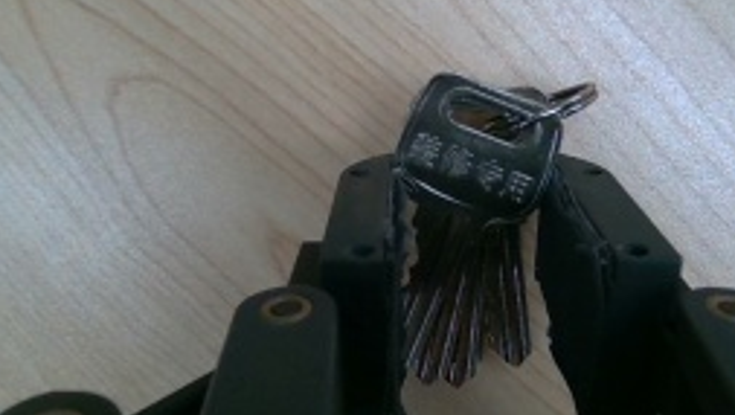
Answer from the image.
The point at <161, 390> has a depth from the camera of 131 mm.
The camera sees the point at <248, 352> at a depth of 65 mm.
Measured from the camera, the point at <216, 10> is 119 mm away.
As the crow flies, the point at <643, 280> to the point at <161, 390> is 99 mm.
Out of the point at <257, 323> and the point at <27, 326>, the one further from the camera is the point at <27, 326>.
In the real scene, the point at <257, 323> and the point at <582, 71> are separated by 76 mm, point to point.
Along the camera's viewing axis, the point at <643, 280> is 71 mm out.
